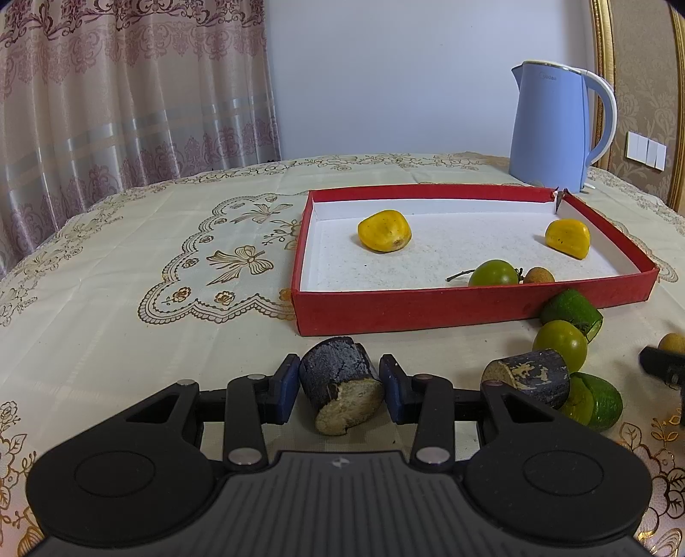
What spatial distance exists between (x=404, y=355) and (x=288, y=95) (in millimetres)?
1315

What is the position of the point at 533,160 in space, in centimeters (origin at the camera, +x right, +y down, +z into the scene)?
(33.4, -21.6, 45.3)

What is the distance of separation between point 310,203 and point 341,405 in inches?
9.41

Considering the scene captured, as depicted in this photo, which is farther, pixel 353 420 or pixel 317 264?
pixel 317 264

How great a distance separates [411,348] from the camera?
185 mm

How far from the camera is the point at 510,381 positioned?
0.399 ft

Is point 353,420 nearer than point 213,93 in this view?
Yes

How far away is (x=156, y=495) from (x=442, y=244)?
283 mm

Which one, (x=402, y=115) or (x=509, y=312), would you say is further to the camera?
(x=402, y=115)

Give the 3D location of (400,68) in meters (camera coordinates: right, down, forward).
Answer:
(0.222, -0.806, 0.983)

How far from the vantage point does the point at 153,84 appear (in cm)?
70.5

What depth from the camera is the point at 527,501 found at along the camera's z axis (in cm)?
4.2

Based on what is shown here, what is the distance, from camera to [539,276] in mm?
199

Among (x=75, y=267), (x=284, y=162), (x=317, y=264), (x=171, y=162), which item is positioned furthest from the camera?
(x=171, y=162)

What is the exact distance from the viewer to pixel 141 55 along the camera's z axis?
25.09 inches

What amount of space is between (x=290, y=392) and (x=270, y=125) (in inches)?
54.16

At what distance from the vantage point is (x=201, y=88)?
89.2 centimetres

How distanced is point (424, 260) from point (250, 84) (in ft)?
4.111

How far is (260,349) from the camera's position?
7.53 inches

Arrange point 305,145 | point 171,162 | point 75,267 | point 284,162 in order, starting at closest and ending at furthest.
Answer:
point 75,267, point 284,162, point 171,162, point 305,145

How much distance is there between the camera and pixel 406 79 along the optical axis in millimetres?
1004

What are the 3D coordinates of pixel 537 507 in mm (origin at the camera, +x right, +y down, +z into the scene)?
(36, 41, 40)

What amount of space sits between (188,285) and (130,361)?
92 millimetres
